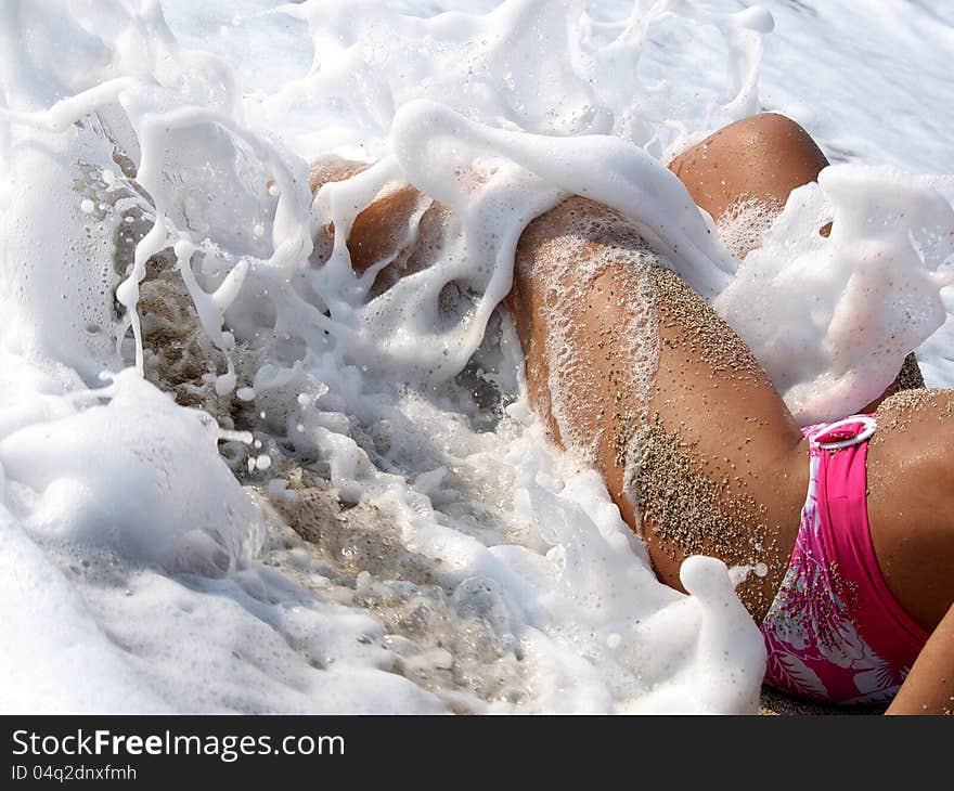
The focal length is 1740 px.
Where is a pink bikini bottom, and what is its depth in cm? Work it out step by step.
Location: (838, 586)
Endpoints: (834, 424), (840, 701)
Size in the image = sqrt((840 - 834)**2 + (701 - 424)**2) = 277 px
Physical size ~ 23.2 cm
Distance = focal length * physical size / size in the image = 1740 * 23.2 / 277 = 145.7 cm
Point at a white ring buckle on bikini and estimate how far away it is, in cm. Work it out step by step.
Location: (850, 440)
Endpoints: (815, 443), (876, 422)
Size in the image = sqrt((876 - 815)**2 + (443 - 422)**2) = 65 px
Physical size ~ 5.4 cm
Distance = focal length * physical size / size in the image = 1740 * 5.4 / 65 = 144.6 cm
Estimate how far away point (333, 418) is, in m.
1.659
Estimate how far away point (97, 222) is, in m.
1.593
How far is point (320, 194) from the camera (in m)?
1.801
